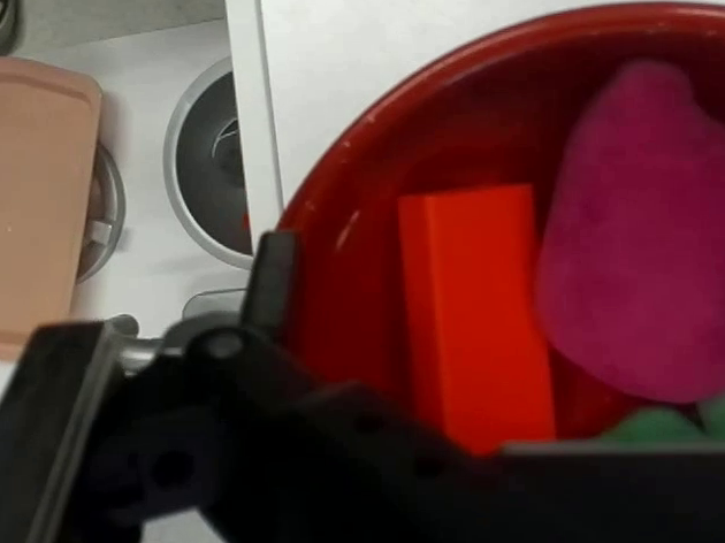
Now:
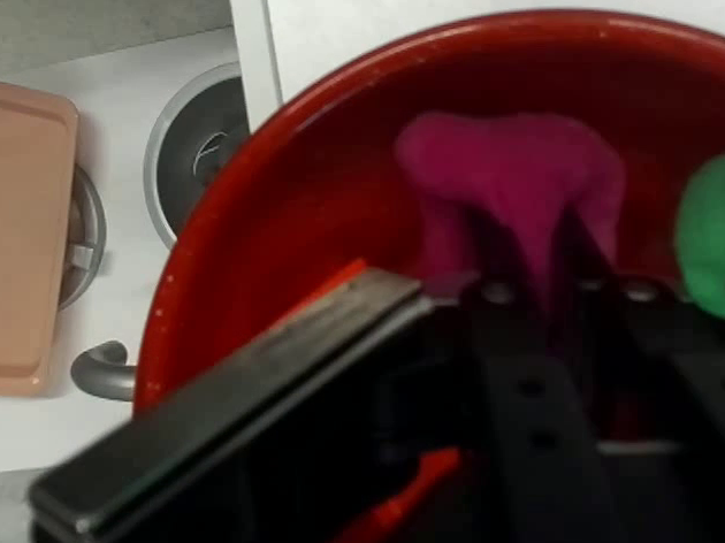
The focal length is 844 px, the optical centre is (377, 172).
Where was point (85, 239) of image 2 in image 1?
[105, 215]
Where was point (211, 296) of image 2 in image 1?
moved
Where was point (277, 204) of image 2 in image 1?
moved
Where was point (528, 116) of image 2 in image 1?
moved
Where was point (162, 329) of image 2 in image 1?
moved
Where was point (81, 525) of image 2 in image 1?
on the gripper
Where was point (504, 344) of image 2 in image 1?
on the gripper
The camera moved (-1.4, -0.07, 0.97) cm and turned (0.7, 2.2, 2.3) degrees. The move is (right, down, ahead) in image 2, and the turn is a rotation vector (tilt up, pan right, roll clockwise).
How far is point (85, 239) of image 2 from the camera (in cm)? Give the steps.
In image 1: (105, 215)
Lens distortion: small
With the camera's turn undone = (105, 215) rotated by (-0.7, -2.2, -2.3) degrees = (71, 238)
Parallax in x = 71 - 85 = -14 px
Pixels from centre = 71 - 377 = -306 px
Depth = (focal length · move right - pixels from centre · move ahead) / parallax = (844 · (-1.4) - (-306) · 0.97) / (-14) = (-1181.6 - (-296.82)) / (-14) = -884.78 / (-14) = 63.2 cm
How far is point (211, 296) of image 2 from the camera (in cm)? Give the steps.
In image 1: it moved, so can't triangulate
Depth ≈ 17.5 cm
